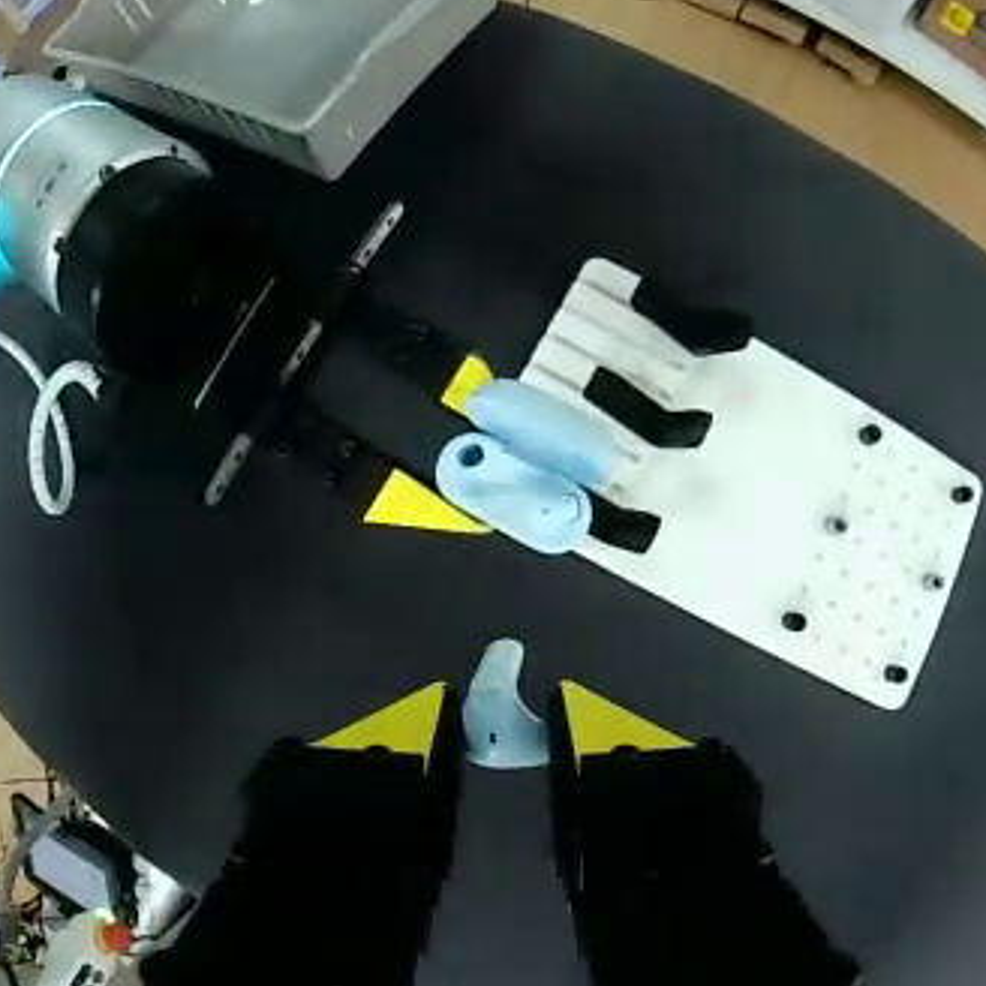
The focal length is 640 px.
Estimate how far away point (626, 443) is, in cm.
34.4
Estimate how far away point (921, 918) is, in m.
0.289
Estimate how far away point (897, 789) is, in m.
0.310
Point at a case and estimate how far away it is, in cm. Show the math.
Position in the image: (518, 485)
Edges: (439, 455), (585, 534)
Size in the image = √((585 − 439)² + (534 − 455)²) = 166 px
Physical size ≈ 5.1 cm
Distance = focal length × physical size / size in the image = 640 × 5.1 / 166 = 19.7 cm
